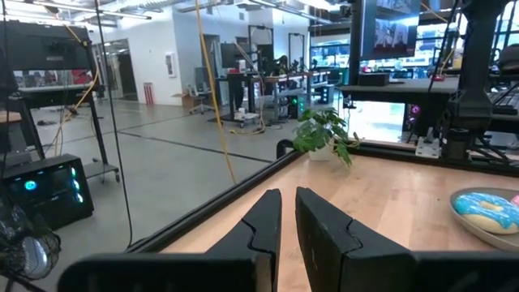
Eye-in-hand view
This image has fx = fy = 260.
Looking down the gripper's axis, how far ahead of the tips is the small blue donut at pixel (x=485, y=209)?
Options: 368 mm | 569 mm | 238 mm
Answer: 238 mm
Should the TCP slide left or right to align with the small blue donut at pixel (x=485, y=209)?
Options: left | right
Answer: right
